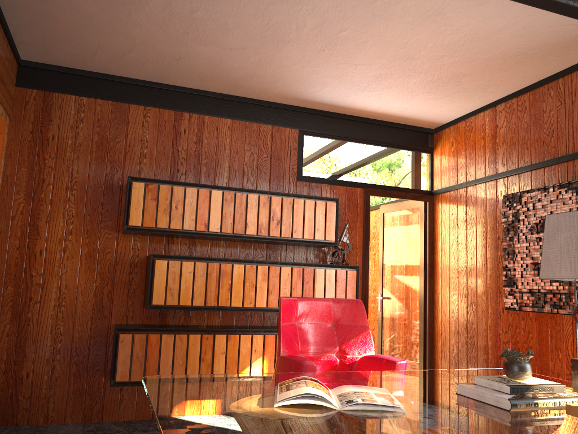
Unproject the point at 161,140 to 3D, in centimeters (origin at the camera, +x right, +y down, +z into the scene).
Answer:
(-101, -60, 396)

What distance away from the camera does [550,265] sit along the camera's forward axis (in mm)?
2077

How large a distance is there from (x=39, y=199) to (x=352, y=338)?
7.94ft

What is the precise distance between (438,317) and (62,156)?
11.3 feet

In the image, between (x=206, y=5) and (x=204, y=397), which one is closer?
(x=204, y=397)

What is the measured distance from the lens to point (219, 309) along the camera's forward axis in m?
3.67

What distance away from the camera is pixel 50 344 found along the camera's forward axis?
353 cm

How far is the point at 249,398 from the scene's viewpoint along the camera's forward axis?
1.72 meters

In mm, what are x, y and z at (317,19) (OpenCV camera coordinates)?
(168, -1161, 2945)

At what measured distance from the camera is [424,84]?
12.5 feet

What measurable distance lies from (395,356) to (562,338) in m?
1.89

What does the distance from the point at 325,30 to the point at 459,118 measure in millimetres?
1951

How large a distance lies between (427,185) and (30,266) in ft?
11.4

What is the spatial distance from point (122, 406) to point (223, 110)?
7.93ft

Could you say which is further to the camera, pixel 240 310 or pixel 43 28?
pixel 240 310

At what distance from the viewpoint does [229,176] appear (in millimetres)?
4118

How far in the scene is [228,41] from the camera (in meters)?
3.26

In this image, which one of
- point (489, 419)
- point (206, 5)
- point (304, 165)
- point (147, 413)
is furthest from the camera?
point (304, 165)

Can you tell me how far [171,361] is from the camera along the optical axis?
3496 mm

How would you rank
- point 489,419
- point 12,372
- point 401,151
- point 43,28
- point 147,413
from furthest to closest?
point 401,151, point 147,413, point 12,372, point 43,28, point 489,419

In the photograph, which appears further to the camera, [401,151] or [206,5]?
[401,151]

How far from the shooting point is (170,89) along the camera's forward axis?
158 inches

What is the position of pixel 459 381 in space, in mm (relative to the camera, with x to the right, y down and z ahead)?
(750, 723, 2200)
